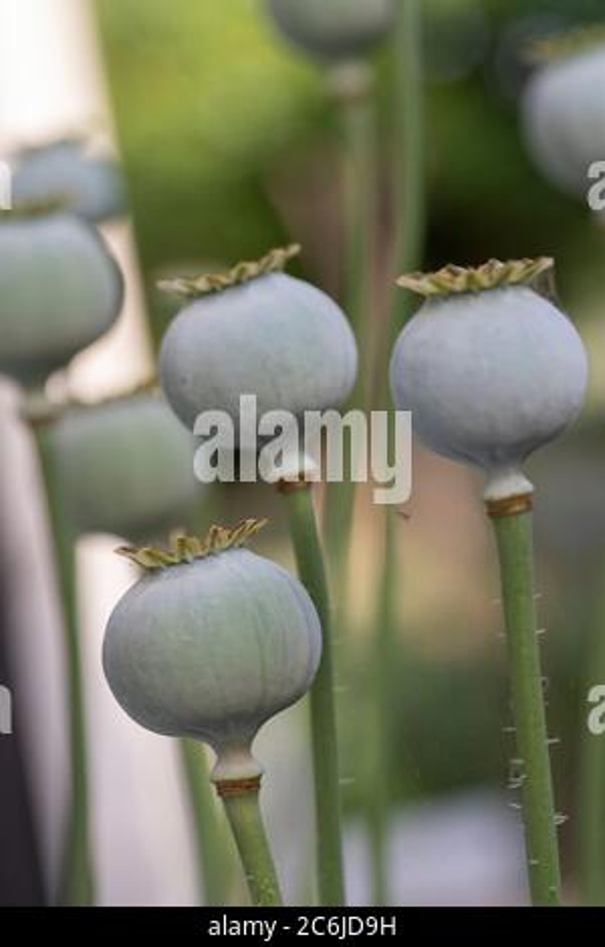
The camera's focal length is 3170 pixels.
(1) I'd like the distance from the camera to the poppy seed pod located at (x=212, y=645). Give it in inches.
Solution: 24.8 inches
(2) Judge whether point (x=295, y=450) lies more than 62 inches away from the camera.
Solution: No
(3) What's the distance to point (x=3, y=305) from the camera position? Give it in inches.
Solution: 31.2 inches
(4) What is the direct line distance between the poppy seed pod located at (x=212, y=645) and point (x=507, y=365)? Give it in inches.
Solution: 3.2 inches
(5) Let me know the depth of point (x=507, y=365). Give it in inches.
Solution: 25.1 inches
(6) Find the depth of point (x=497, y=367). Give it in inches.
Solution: 25.1 inches
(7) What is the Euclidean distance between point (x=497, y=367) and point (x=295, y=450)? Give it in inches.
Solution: 2.5 inches
